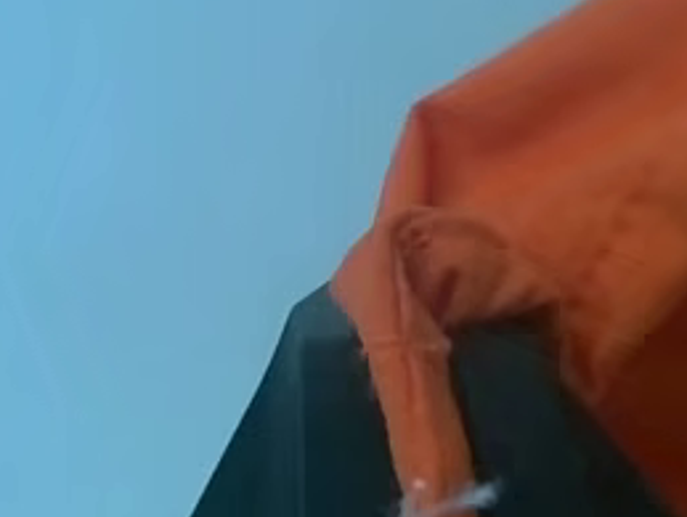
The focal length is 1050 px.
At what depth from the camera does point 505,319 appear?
84 millimetres

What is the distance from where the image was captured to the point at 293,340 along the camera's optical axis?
7.5cm

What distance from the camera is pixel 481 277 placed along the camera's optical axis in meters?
0.084

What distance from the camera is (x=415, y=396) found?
7.2 cm

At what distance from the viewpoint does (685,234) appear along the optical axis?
0.086 m

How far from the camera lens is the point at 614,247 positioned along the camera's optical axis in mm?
86

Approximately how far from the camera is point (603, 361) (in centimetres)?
8.7

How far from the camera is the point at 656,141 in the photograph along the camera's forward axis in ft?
0.297

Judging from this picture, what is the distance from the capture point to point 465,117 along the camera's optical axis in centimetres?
10.9

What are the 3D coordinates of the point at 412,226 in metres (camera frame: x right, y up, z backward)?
(0.005, 0.003, -0.083)

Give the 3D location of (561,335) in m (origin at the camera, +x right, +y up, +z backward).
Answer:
(0.017, -0.006, -0.085)
